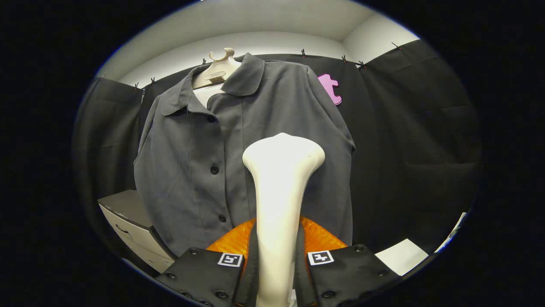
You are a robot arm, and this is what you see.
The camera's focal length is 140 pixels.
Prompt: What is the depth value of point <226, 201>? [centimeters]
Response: Around 21 centimeters

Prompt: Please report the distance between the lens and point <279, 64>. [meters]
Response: Around 0.25 meters

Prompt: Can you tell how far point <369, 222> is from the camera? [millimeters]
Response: Around 734 millimeters

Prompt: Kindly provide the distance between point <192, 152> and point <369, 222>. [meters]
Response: Around 1.14 meters

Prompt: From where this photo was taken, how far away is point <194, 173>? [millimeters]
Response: Around 218 millimeters

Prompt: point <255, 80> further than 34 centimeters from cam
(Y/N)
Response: N

